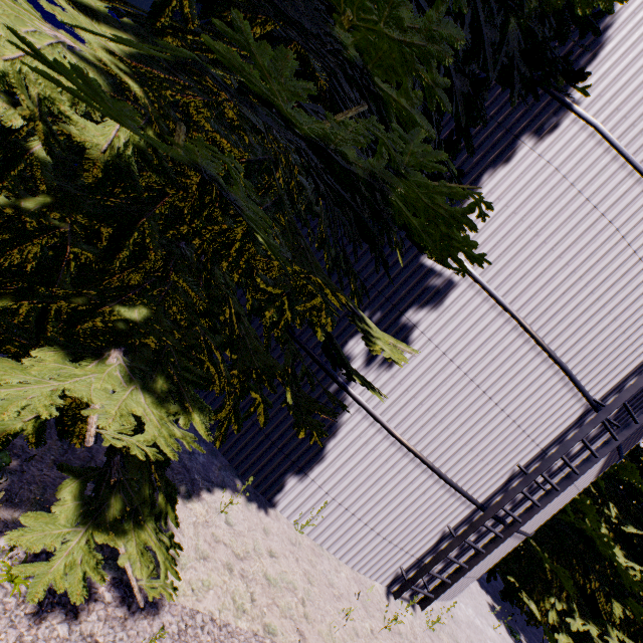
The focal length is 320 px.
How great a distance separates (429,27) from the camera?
6.93 feet

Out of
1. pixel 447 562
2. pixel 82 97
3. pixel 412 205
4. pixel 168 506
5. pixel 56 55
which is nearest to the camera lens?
pixel 82 97

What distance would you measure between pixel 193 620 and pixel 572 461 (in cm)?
778

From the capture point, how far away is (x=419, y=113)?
264cm

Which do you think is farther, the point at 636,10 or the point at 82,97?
the point at 636,10

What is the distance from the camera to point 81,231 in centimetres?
374

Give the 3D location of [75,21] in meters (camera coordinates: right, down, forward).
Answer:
(-2.05, -2.51, 2.69)

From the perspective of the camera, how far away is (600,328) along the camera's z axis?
19.5ft

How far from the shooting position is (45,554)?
3348mm

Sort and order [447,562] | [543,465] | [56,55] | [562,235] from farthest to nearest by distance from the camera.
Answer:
[447,562], [543,465], [562,235], [56,55]

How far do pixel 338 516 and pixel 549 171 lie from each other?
7511 millimetres

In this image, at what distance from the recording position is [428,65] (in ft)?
7.51

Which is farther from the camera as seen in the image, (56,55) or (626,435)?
(626,435)

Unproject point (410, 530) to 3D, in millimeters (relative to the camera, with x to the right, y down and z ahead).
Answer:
(1862, 4388, 6734)

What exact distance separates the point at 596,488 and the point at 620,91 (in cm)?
1189

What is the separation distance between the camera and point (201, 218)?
3.30 meters

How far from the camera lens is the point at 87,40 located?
8.62ft

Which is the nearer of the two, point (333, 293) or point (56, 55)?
point (56, 55)

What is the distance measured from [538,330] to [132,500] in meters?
6.72

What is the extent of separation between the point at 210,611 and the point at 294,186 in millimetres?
5777

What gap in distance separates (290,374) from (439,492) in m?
4.41

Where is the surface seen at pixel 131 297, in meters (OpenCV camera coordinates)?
(-2.14, -0.26, 3.61)

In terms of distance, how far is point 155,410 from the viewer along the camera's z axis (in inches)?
110
